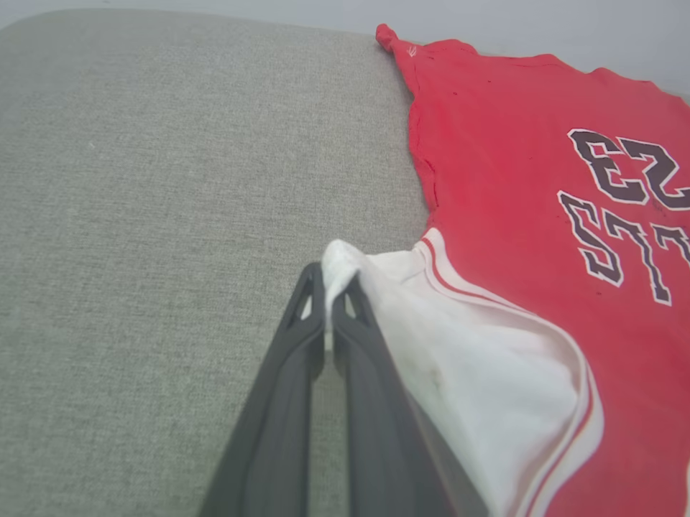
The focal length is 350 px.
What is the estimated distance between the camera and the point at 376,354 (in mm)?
70

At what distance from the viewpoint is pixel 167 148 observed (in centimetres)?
21.7

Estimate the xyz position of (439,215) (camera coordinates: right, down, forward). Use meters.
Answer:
(0.056, -0.026, 0.206)

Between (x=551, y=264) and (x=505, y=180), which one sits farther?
(x=505, y=180)

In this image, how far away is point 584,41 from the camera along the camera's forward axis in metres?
0.543

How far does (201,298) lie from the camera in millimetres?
167

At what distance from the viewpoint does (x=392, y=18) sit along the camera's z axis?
20.49 inches

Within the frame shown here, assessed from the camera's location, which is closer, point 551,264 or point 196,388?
point 196,388

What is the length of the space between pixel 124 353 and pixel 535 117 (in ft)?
1.084

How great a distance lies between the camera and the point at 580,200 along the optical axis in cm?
23.3

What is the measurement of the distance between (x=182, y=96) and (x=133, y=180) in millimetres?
90

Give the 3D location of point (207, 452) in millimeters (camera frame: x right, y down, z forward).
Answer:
(-54, 77, 139)

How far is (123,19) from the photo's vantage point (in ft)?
1.090

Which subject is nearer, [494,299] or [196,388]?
[196,388]

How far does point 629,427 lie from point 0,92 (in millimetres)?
442

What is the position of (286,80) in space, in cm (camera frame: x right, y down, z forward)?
(-4.7, -14.5, 27.9)

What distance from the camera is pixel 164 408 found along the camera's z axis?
0.471 ft

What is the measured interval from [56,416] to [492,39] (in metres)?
0.682

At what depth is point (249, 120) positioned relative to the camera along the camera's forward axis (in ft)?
0.791

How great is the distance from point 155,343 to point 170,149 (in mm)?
126

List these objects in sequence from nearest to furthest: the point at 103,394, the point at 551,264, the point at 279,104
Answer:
the point at 103,394
the point at 551,264
the point at 279,104

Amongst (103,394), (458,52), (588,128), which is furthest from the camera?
(458,52)
